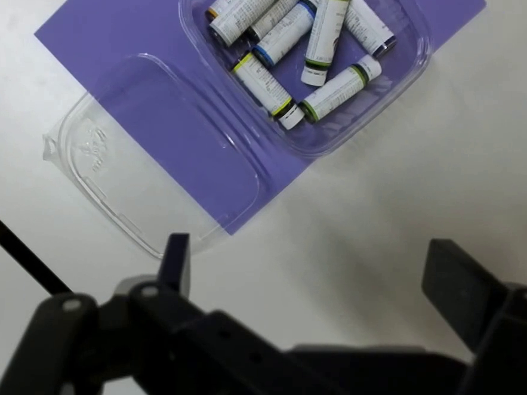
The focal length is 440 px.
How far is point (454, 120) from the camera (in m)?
0.432
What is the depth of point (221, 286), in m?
0.450
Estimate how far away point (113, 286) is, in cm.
44.4
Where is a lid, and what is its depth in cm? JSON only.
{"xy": [179, 184], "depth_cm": 42.6}
